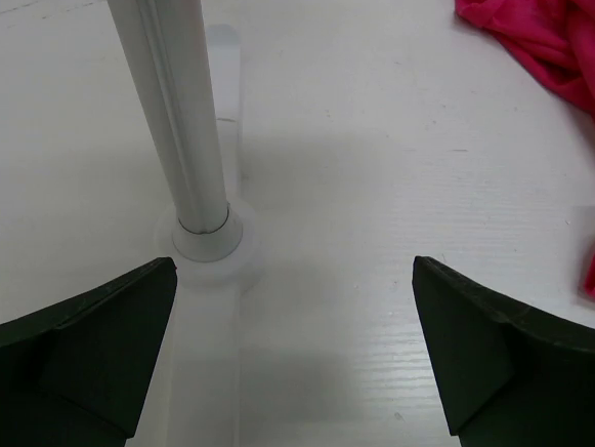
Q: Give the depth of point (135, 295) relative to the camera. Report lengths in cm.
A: Roughly 12cm.
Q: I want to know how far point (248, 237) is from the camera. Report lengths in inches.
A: Roughly 8in.
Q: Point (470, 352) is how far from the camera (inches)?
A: Roughly 4in.
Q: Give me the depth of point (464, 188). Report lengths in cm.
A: Roughly 26cm.
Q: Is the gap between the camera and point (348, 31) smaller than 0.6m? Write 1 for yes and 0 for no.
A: 1
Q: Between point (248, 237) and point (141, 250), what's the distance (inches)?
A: Roughly 3in.
